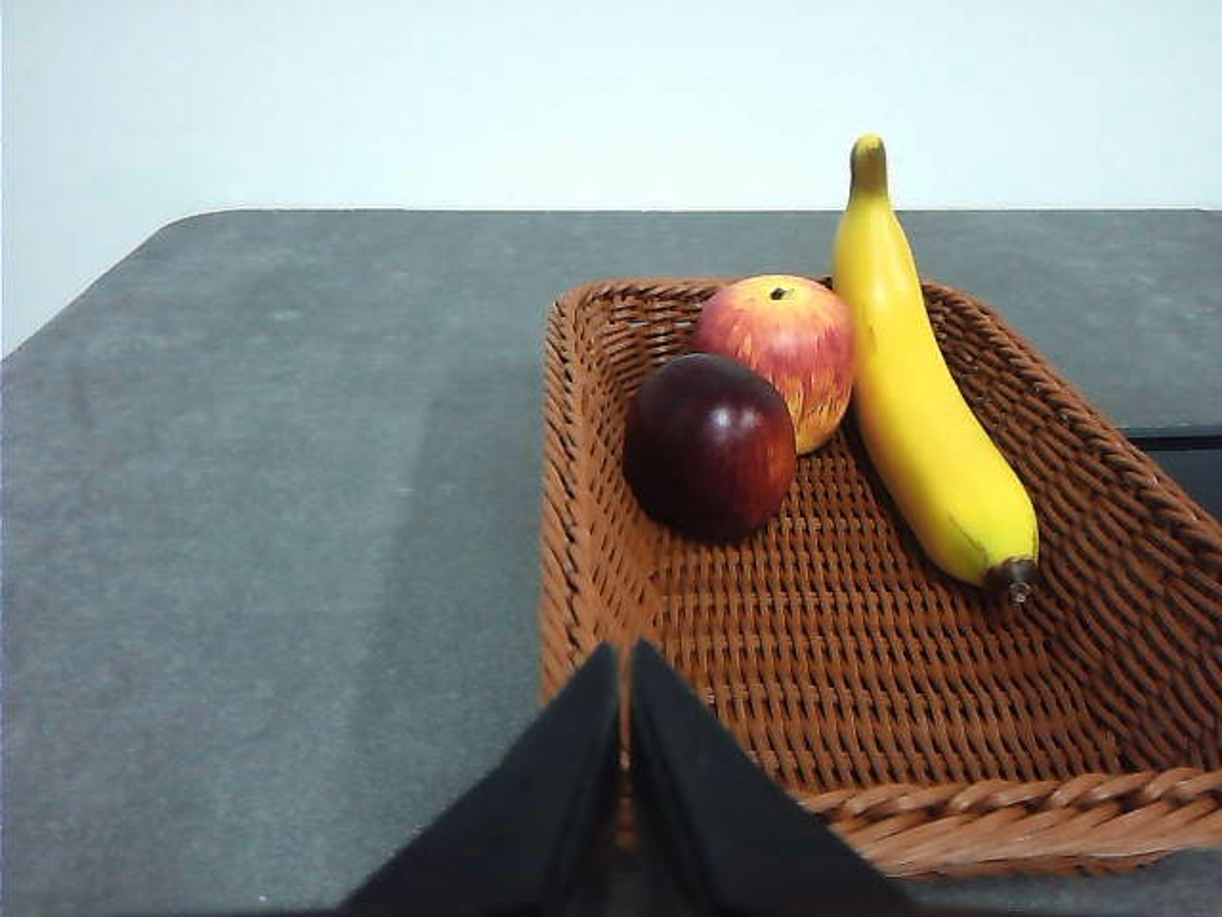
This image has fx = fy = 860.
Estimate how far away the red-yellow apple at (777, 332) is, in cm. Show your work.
Physical size ≈ 6.9 cm
Endpoints: (730, 283), (847, 404)
Size in pixels = √((847 - 730)² + (404 - 283)²) = 168 px
Distance from the camera = focal length × physical size / size in pixels = 860 × 6.9 / 168 = 35.3 cm
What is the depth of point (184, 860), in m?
0.224
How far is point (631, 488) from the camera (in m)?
0.322
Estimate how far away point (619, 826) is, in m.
0.172
